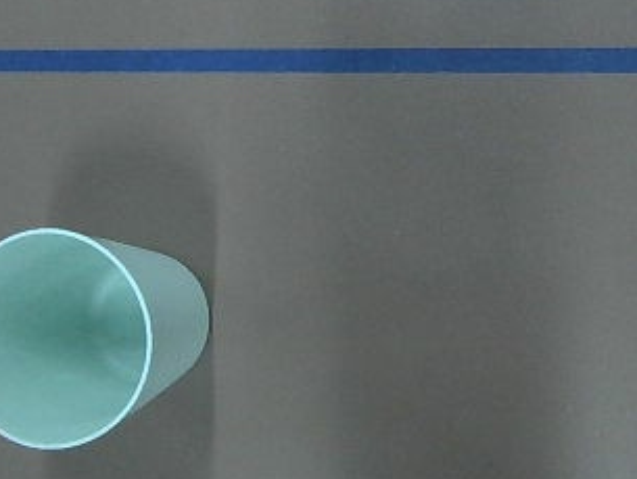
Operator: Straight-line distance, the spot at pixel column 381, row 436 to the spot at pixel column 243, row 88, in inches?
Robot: 6.3
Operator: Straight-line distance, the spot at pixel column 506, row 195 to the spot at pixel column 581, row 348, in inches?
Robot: 2.7
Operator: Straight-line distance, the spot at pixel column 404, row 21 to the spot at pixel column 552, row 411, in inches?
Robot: 6.8
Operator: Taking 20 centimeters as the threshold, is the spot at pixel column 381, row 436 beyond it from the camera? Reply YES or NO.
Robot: YES
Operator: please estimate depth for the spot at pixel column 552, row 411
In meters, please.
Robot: 0.386
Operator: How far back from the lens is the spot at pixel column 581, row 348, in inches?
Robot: 15.1
